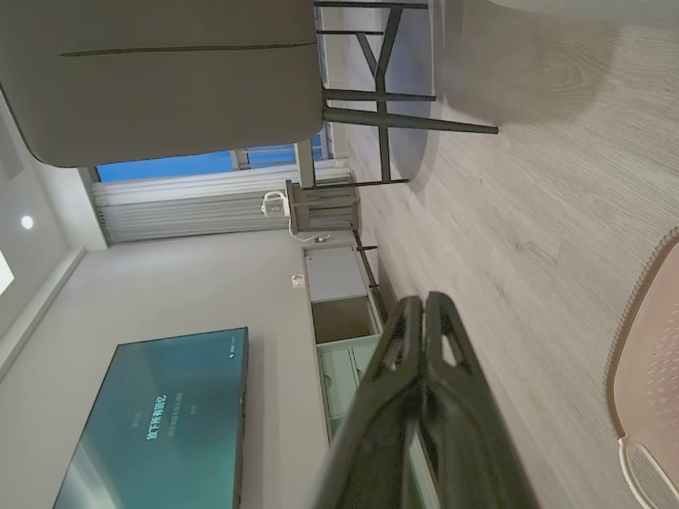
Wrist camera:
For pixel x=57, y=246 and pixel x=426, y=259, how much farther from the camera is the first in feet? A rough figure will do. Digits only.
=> 6
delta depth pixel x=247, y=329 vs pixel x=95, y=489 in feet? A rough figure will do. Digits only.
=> 3
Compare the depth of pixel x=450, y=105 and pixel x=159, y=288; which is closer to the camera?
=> pixel x=450, y=105
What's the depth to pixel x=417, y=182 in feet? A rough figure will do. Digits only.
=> 6
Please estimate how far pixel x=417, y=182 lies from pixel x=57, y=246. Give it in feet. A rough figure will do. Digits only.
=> 10
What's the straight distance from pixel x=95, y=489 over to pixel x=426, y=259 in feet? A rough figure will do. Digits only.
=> 5
